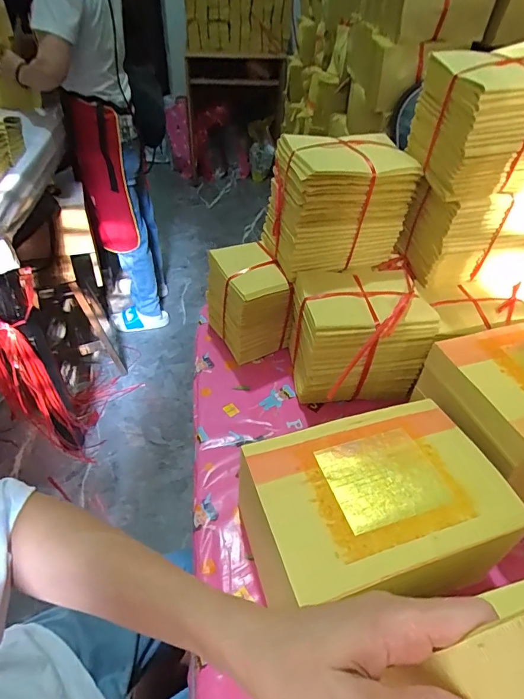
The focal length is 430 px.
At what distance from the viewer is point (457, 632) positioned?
0.193 meters

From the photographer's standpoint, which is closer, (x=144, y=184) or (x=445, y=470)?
(x=445, y=470)

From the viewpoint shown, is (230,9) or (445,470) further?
(230,9)

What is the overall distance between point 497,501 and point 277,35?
9.017 feet

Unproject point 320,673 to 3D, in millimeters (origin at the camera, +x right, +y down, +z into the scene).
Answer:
(26, 144, 192)

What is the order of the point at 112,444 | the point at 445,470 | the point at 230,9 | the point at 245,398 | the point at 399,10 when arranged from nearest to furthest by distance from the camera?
the point at 445,470 → the point at 245,398 → the point at 399,10 → the point at 112,444 → the point at 230,9

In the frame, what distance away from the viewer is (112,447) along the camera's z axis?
4.727 ft

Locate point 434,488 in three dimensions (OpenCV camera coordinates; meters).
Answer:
(0.166, 0.134, 0.416)

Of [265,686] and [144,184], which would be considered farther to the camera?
[144,184]

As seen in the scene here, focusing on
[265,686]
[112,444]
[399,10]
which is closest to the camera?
[265,686]

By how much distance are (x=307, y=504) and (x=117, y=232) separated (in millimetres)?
1558

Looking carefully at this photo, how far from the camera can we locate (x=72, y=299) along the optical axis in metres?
1.709

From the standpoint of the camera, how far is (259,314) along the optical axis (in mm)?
619

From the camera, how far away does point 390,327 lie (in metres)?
0.516

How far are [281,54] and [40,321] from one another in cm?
183.4

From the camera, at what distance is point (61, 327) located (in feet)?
6.115

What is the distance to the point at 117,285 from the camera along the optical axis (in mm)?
2063

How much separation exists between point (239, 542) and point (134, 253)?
1.351 meters

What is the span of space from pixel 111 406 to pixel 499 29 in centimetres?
158.3

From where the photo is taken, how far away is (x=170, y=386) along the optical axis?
5.236 ft

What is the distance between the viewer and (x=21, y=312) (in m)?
1.075

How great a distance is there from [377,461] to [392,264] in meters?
0.323

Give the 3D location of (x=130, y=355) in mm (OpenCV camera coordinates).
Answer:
(-528, 25, 1728)
